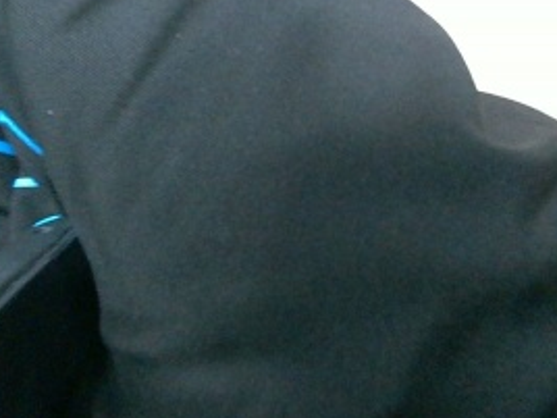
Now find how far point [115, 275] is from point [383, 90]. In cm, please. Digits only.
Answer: 5.3
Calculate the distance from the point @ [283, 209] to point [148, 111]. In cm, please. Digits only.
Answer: 2.8
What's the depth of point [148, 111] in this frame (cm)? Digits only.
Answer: 7.5
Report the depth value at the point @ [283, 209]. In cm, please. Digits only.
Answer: 7.0
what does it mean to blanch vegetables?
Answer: Boil briefly, then chill in ice water.
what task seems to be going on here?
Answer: Can't tell, maybe handling dark fabric.
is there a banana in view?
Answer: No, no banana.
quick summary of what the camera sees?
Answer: A close-up, slightly blurry view of dark grey or black fabric filling most of the frame, with a bright white area at the top right and some blue accents at the left edge.
